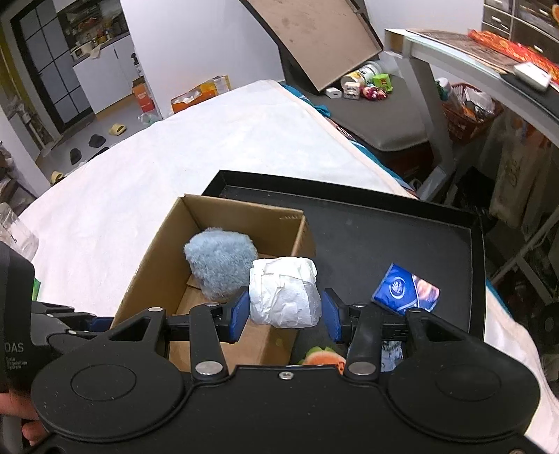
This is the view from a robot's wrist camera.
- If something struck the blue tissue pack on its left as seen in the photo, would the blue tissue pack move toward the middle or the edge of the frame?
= the edge
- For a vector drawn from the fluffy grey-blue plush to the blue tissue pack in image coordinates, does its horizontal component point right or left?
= right
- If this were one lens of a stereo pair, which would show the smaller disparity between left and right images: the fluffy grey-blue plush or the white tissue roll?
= the fluffy grey-blue plush
